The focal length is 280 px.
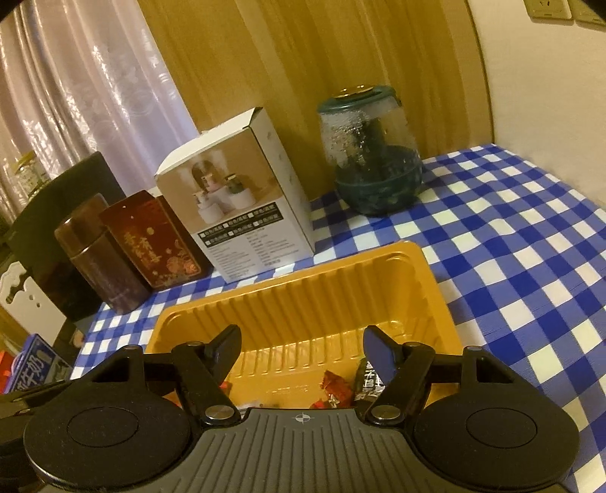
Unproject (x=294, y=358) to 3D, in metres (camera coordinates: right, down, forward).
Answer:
(-0.009, 0.093, 0.262)

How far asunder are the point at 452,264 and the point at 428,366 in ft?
0.756

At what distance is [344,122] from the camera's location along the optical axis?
0.301 m

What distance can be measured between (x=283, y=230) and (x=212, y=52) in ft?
0.941

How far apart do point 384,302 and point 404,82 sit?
35.8cm

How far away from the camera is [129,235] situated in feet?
1.206

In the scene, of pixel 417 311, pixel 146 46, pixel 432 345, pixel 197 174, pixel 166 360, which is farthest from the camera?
pixel 146 46

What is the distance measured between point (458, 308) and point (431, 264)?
0.218 ft

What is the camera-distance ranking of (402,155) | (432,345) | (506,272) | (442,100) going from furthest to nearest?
(442,100) → (402,155) → (506,272) → (432,345)

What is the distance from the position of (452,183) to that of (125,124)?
54.09 inches

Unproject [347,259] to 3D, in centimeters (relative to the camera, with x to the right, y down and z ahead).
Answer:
(3.7, -0.2, 24.0)

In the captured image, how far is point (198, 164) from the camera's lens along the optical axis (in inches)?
11.05

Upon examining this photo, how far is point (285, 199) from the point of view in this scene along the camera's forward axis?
1.039ft

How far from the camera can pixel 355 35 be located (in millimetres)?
317

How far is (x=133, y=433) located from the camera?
43mm

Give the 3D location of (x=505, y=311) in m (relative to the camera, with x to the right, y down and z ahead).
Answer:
(0.183, 0.045, 0.207)

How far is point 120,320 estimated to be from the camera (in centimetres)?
41.8

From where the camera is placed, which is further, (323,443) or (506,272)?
(506,272)

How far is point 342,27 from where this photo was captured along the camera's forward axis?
12.16 inches

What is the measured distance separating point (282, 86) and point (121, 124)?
45.89 inches

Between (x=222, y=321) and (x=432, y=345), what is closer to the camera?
(x=432, y=345)

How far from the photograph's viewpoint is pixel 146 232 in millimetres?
367

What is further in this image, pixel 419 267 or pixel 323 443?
pixel 419 267
